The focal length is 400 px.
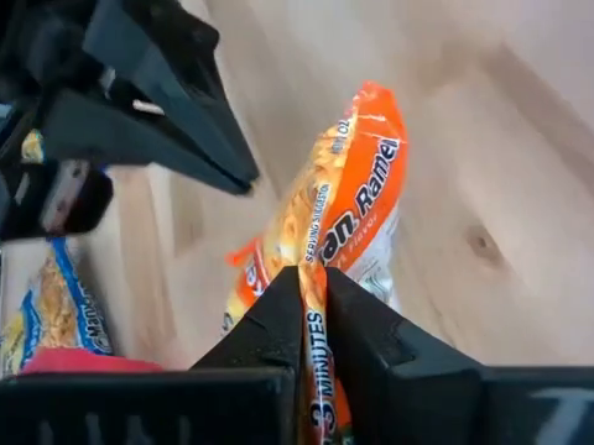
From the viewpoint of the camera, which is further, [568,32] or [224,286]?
[224,286]

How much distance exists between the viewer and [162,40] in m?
0.144

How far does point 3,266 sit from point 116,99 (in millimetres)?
408

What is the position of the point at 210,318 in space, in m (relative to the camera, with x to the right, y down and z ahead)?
(-0.049, 0.054, 0.226)

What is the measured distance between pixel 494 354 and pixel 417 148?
86 millimetres

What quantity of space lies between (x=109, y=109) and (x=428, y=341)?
5.38 inches

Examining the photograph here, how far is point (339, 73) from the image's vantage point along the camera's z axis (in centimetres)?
21.3

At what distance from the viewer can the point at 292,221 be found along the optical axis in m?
0.118

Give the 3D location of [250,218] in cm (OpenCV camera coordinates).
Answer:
(-2.6, -0.3, 22.7)

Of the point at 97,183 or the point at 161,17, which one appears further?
the point at 97,183

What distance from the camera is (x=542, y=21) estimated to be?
0.515 feet

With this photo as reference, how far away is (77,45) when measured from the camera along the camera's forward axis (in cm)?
15.0

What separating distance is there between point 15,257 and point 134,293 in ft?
0.830

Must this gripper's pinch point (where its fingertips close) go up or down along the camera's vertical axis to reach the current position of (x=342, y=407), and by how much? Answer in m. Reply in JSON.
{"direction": "down", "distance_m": 0.019}

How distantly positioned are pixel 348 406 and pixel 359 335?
0.059 ft

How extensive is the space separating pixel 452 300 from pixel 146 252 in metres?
0.210

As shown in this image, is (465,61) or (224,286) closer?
(465,61)

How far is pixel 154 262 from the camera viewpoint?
27.2 centimetres

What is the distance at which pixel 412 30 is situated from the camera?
19.2cm

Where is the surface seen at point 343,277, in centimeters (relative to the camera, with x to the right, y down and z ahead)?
(1.1, 1.3, 9.7)

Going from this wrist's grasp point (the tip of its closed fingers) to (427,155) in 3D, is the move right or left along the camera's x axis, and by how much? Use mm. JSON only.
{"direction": "right", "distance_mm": 49}

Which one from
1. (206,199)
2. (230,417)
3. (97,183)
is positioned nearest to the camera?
(230,417)

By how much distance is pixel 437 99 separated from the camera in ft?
0.577

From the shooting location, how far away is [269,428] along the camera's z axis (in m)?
0.035

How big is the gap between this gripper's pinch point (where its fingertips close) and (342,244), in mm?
14

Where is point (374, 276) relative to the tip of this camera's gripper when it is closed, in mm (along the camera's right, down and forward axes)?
(18, -1, 17)

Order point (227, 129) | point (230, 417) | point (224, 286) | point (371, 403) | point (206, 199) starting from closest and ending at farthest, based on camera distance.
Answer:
point (230, 417)
point (371, 403)
point (227, 129)
point (224, 286)
point (206, 199)
